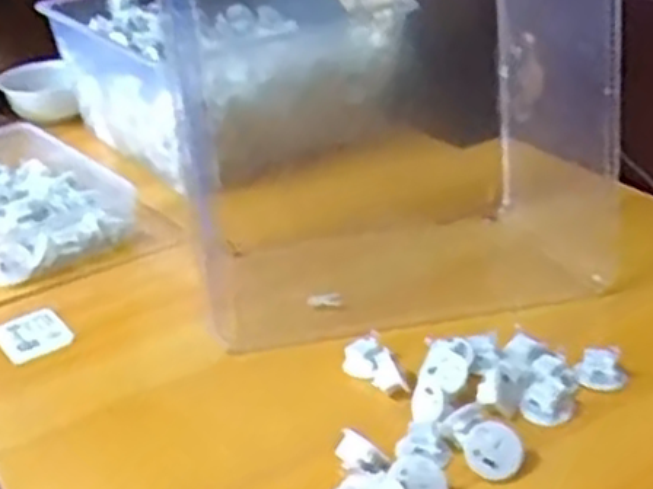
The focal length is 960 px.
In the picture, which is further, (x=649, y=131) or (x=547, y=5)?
(x=649, y=131)

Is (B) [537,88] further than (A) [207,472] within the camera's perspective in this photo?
Yes

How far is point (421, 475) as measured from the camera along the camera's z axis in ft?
1.768

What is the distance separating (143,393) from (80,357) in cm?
6.8

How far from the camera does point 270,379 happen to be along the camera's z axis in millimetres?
664

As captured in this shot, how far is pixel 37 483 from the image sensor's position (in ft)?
1.918

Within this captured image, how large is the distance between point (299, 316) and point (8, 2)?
1005mm

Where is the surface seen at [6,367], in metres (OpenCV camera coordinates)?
(-0.231, 0.089, 0.687)

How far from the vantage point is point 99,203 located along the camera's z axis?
851 mm

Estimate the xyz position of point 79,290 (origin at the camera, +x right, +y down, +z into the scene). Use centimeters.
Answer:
(-19.9, 3.7, 77.0)

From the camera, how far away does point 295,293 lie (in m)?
0.758

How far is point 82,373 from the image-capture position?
0.683m

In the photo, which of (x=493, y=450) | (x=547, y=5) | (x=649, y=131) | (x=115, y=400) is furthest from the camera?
(x=649, y=131)

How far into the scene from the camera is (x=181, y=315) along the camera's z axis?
731 millimetres

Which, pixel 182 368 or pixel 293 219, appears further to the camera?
pixel 293 219

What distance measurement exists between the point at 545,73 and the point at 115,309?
0.490 metres

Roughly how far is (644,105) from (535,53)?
0.457 feet

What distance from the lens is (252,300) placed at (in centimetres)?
74.3

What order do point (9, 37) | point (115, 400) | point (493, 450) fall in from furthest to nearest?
point (9, 37), point (115, 400), point (493, 450)

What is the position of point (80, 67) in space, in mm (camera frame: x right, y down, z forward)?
(-263, -190, 1026)

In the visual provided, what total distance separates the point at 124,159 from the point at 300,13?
0.915 ft

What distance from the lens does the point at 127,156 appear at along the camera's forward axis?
3.342 ft

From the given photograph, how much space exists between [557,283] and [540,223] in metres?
0.107
